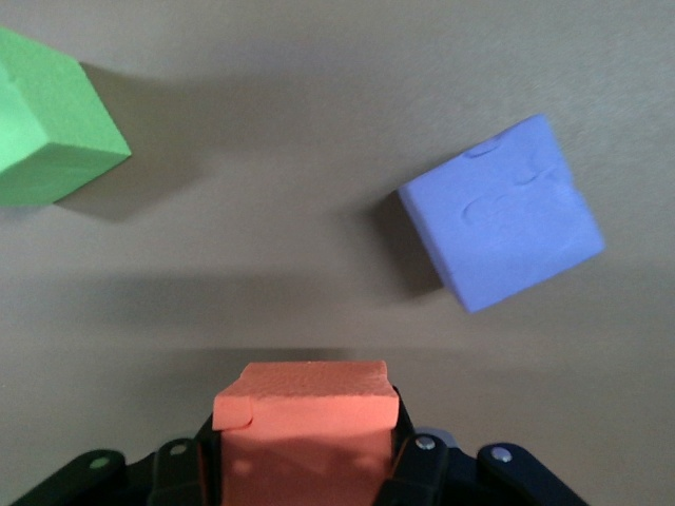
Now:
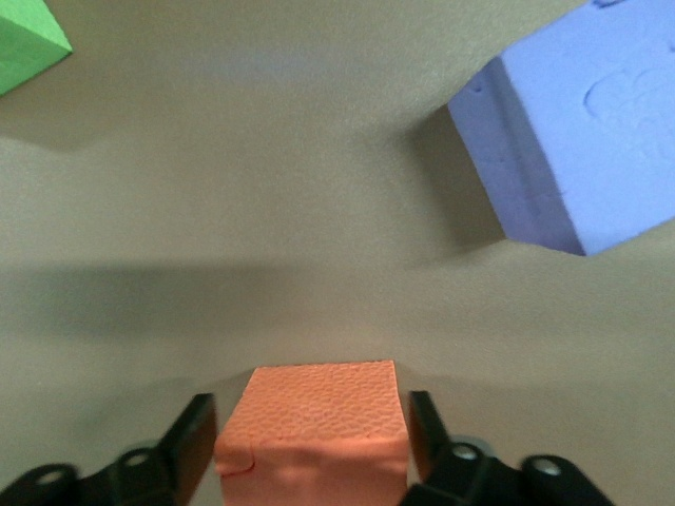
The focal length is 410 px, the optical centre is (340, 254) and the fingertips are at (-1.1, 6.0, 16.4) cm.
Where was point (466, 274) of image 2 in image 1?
[416, 312]
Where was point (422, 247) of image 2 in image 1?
[383, 292]
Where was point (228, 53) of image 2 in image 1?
[239, 154]
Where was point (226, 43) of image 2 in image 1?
[238, 147]
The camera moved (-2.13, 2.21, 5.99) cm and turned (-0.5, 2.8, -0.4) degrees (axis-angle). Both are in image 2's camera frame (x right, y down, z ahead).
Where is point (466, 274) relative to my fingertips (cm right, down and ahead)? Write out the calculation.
Same point in image 1: (416, 312)
Lens distortion: small
Without the rotation = (416, 312) rotated by (0.5, -2.8, 0.4) degrees = (395, 308)
Parallax in x = 395 − 466 = -71 px
Pixels from centre = 395 − 340 = 55 px
Depth = (focal length × move right − pixels from centre × move ahead) / parallax = (410 × (-2.13) − 55 × 5.99) / (-71) = (-873.3 − 329.45) / (-71) = -1202.75 / (-71) = 16.9 cm
Right of the camera = (x − centre x) × depth / focal length = (466 − 340) × 16.9 / 410 = 5.2 cm
Down from the camera = (y − centre y) × depth / focal length = (274 − 254) × 16.9 / 410 = 0.8 cm
From the fingertips = (right, down, depth) − fingertips = (5.2, 0.8, 16.9) − (-1.1, 6.0, 16.4) = (6.3, -5.2, 0.5) cm
If I closed now, would that point be between the fingertips? no
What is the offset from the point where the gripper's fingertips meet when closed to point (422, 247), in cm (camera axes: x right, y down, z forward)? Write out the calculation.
Same point in image 1: (383, 292)
Lens distortion: small
Without the rotation = (383, 292) rotated by (0.5, -2.8, 0.4) degrees = (363, 288)
Parallax in x = 363 − 422 = -59 px
Pixels from centre = 363 − 340 = 23 px
Depth = (focal length × move right − pixels from centre × move ahead) / parallax = (410 × (-2.13) − 23 × 5.99) / (-59) = (-873.3 − 137.77) / (-59) = -1011.07 / (-59) = 17.1 cm
Right of the camera = (x − centre x) × depth / focal length = (422 − 340) × 17.1 / 410 = 3.4 cm
Down from the camera = (y − centre y) × depth / focal length = (247 − 254) × 17.1 / 410 = -0.3 cm
From the fingertips = (right, down, depth) − fingertips = (3.4, -0.3, 17.1) − (-1.1, 6.0, 16.4) = (4.5, -6.3, 0.7) cm
If I closed now, would that point be between the fingertips? no
